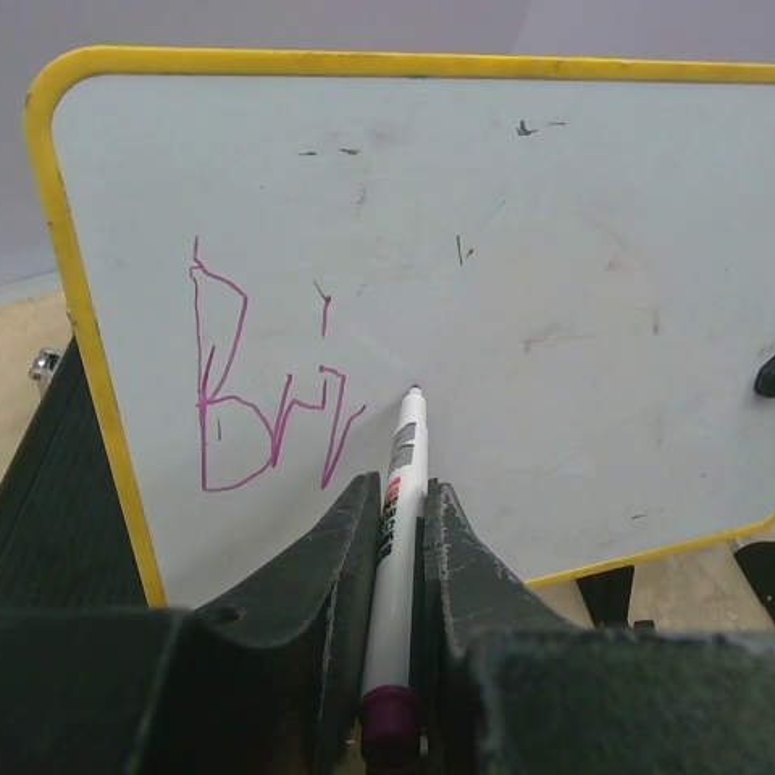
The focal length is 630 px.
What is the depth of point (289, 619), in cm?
6.9
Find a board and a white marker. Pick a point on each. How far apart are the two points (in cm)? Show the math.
Board: at (577, 246), depth ≈ 20.8 cm
White marker: at (389, 722), depth ≈ 8.1 cm
Gap in the image plane ≈ 10.5 cm
Depth gap = 20.8 - 8.1 = 12.7 cm
Total distance = √(gap in the image plane² + depth gap²) = √(10.5² + 12.7²) = 16.5 cm
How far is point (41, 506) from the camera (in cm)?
26.1
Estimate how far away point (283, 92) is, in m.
0.161
